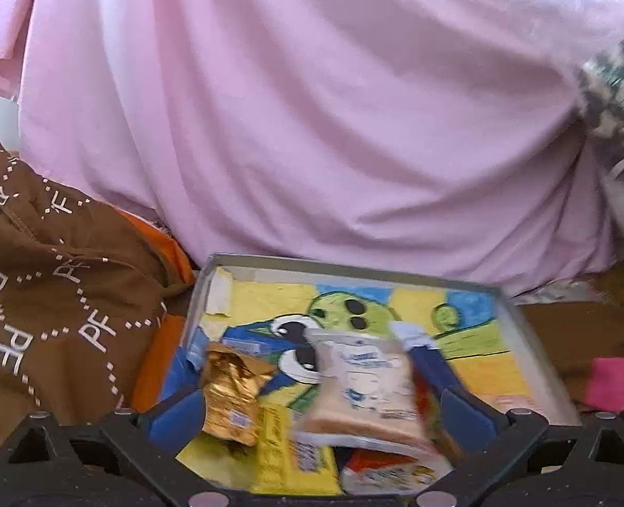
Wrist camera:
Let me know the depth of the large pink cloth near <319, 120>. Round it.
=> 16 in.
I'd like the distance from the camera to the gold foil packet near <230, 396>. Round it.
=> 10 in.
If you measured from the camera, would the yellow packet near <290, 457> or the shallow grey tray near <520, 325> be closer?
=> The yellow packet.
